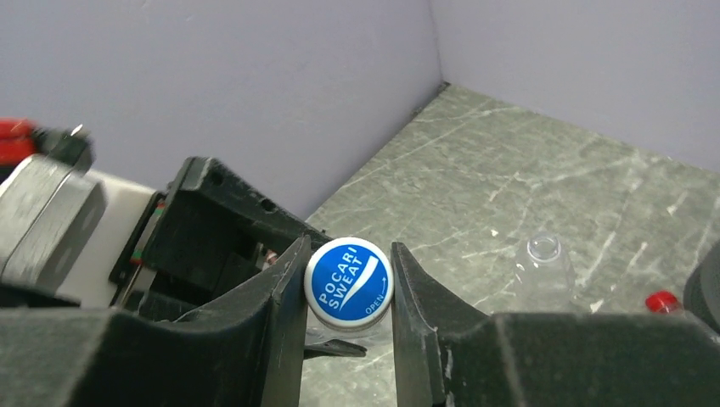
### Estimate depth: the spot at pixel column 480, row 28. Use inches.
27.7

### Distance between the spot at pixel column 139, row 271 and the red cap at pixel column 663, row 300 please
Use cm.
56.1

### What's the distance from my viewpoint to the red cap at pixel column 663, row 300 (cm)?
45.3

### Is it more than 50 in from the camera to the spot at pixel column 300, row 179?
No

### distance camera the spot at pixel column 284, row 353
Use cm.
9.6

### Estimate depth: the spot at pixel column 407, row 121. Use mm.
862

